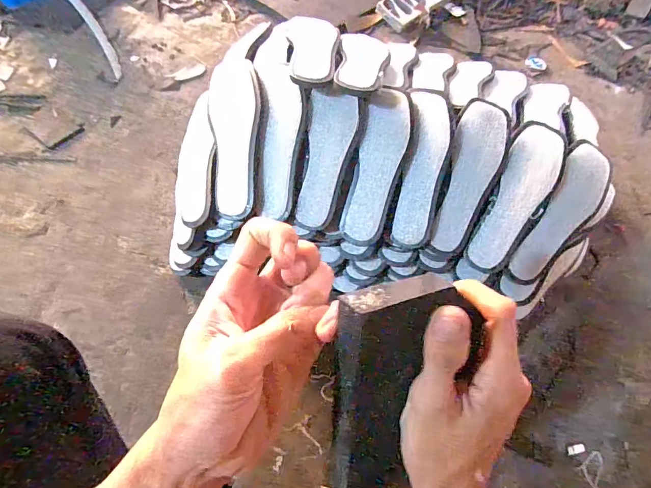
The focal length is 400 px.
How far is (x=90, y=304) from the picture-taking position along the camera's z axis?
651 millimetres

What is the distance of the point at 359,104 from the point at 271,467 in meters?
0.511

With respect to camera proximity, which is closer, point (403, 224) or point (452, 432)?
point (452, 432)

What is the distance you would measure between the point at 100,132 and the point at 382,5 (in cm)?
75.0

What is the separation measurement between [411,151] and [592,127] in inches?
13.67

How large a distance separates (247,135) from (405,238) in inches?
10.60

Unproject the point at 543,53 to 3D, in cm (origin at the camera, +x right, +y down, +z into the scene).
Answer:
(54.9, -47.9, 99.9)

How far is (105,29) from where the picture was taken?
0.959m

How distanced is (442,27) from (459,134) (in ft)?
2.050

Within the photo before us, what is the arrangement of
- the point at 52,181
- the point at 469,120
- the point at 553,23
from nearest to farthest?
the point at 469,120 < the point at 52,181 < the point at 553,23

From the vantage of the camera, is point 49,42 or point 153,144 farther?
point 49,42

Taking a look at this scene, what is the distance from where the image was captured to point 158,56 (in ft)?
3.073

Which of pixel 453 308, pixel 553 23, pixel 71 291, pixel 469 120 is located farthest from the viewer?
pixel 553 23

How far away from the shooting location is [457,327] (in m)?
0.223

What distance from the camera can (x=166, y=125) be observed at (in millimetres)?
846

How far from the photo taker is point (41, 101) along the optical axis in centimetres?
83.3

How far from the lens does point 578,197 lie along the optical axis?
1.861ft

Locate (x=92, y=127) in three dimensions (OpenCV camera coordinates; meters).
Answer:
(-0.468, -0.234, 0.798)

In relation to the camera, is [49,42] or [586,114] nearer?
[586,114]

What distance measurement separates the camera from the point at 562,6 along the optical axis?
1093 millimetres

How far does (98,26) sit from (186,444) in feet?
3.618

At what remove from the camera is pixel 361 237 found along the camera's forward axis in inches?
22.55

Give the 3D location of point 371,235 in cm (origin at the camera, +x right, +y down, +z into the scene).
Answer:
(6.6, -1.2, 57.1)
